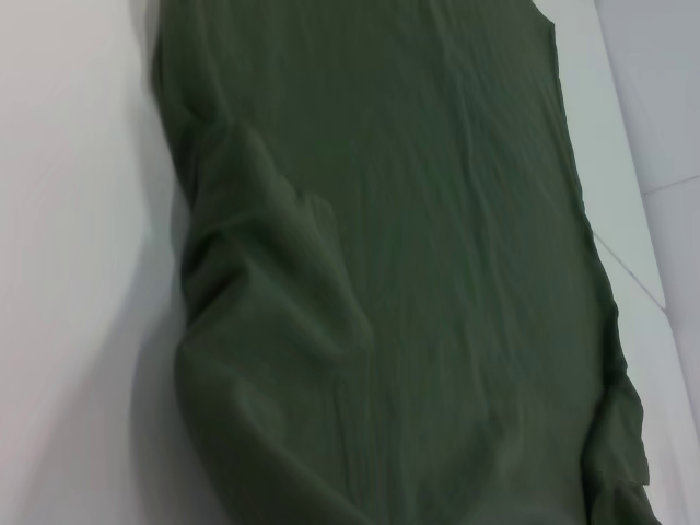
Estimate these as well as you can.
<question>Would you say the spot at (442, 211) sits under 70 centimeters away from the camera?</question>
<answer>Yes</answer>
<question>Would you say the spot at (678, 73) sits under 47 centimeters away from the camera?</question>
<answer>No</answer>
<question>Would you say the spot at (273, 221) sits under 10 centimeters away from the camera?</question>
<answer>No</answer>
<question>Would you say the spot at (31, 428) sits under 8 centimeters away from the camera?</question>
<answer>No</answer>
